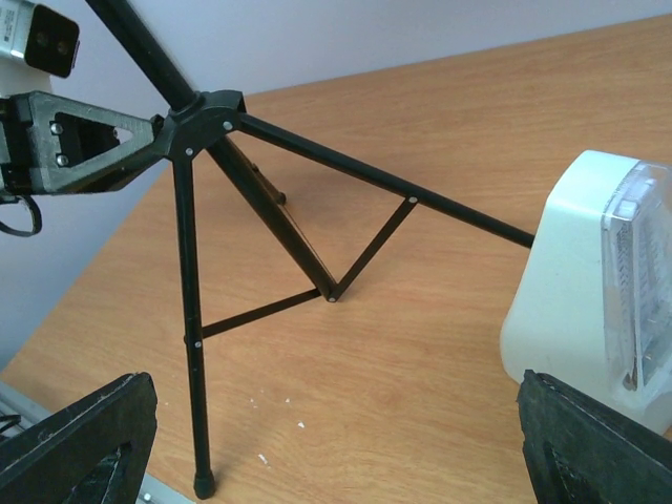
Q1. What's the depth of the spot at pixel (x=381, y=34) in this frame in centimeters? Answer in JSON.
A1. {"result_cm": 69}

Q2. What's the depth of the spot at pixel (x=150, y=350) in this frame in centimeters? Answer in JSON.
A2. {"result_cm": 53}

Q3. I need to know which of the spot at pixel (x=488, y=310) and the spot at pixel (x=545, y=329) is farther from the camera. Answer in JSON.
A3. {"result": "spot at pixel (x=488, y=310)"}

